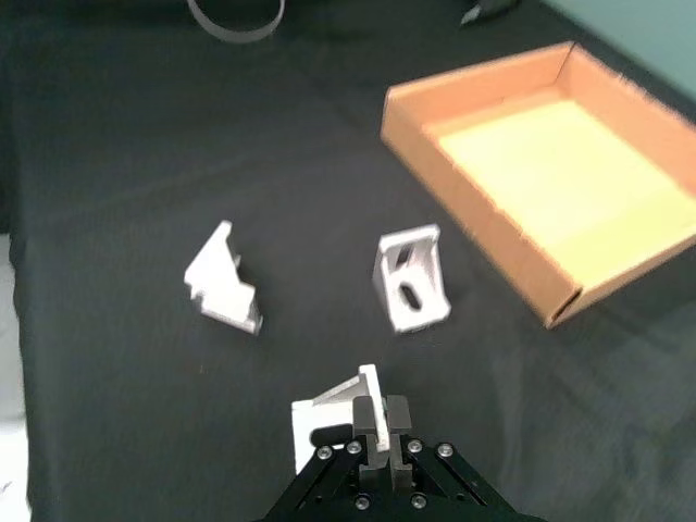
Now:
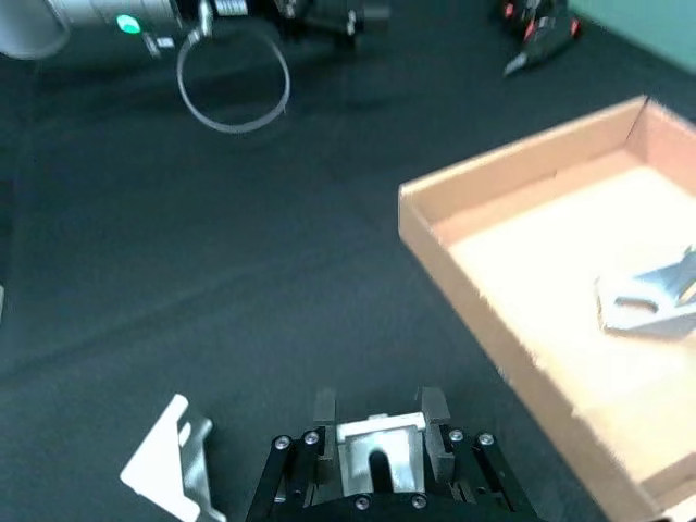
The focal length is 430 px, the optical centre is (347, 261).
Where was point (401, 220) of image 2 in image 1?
[387, 120]
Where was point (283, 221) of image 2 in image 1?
[281, 121]
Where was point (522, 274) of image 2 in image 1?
[478, 168]
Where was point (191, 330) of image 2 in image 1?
[210, 198]
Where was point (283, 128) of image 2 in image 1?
[272, 49]
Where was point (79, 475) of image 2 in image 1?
[126, 300]
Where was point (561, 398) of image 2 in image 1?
[512, 229]
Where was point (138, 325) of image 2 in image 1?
[160, 194]
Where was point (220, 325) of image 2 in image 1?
[235, 196]
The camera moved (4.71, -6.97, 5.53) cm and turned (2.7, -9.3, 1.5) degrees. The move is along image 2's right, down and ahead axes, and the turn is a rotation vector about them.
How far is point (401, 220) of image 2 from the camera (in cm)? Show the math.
Match in image 1: (387, 120)
Lens distortion: small
Without the rotation = (387, 120) rotated by (-2.7, 9.3, -1.5) degrees = (454, 137)
Shift in y = 137 - 220 = -83 px
Pixels from centre = 137 - 261 = -124 px
Depth = (focal length × move down - pixels from centre × move ahead) / shift = (430 × (-6.97) - (-124) × 5.53) / (-83) = (-2997.1 - (-685.72)) / (-83) = -2311.38 / (-83) = 27.8 cm
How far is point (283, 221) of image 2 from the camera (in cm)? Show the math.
Match in image 1: (281, 121)
Lens distortion: small
Without the rotation = (281, 121) rotated by (-2.7, 9.3, -1.5) degrees = (348, 145)
Shift in y = 145 - 221 = -76 px
Pixels from centre = 145 - 261 = -116 px
Depth = (focal length × move down - pixels from centre × move ahead) / shift = (430 × (-6.97) - (-116) × 5.53) / (-76) = (-2997.1 - (-641.48)) / (-76) = -2355.62 / (-76) = 31.0 cm
